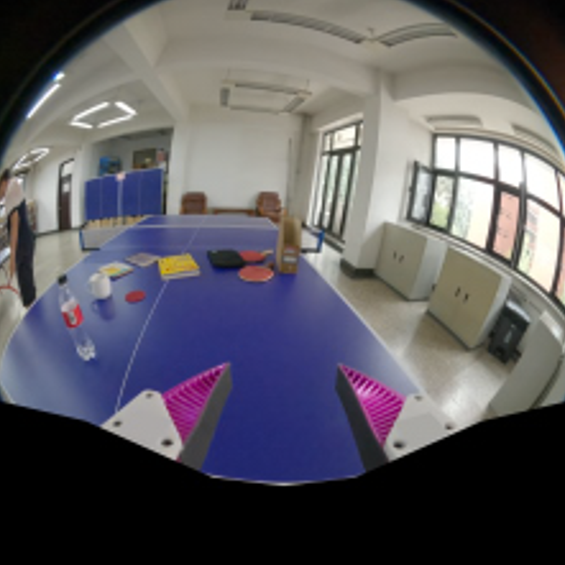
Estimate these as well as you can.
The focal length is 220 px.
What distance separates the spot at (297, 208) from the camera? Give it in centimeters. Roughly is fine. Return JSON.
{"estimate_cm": 683}
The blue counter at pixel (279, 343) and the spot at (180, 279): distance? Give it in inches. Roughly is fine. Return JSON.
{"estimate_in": 22}
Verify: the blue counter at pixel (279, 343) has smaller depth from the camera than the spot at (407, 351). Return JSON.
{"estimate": true}
